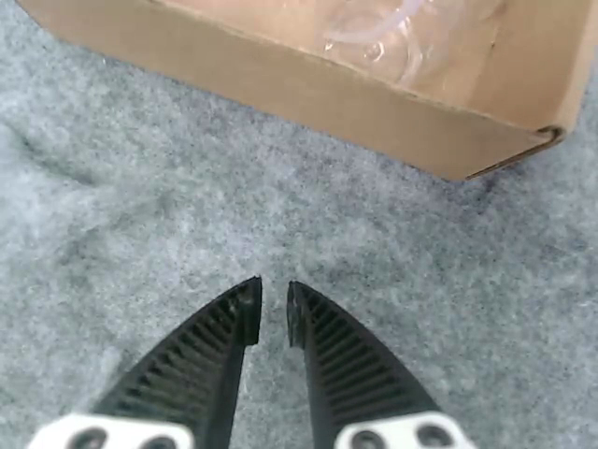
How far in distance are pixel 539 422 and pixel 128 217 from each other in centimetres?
15.3

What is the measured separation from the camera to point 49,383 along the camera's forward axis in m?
0.131

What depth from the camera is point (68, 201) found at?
137 millimetres

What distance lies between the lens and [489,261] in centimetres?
14.6

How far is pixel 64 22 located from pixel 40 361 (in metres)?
0.104

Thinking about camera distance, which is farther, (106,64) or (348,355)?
(106,64)

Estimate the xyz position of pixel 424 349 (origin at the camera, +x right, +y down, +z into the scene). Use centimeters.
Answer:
(3.9, 4.2, 14.1)

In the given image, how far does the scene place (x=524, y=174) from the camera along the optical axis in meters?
0.150

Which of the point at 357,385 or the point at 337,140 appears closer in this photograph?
the point at 357,385

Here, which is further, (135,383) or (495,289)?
(495,289)

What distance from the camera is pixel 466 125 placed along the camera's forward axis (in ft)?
0.342

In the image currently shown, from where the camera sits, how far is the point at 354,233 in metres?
0.143

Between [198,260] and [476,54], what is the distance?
120 mm

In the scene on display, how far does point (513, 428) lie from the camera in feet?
0.464

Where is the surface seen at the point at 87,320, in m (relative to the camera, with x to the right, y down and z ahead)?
(-0.070, 0.030, 0.134)

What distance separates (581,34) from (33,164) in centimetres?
16.0

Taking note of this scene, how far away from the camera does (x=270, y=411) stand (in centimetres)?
13.6

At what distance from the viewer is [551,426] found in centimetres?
14.2

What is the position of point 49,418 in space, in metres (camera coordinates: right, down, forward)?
(-0.080, 0.060, 0.130)

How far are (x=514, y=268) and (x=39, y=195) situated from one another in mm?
160

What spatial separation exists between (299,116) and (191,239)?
5.4cm
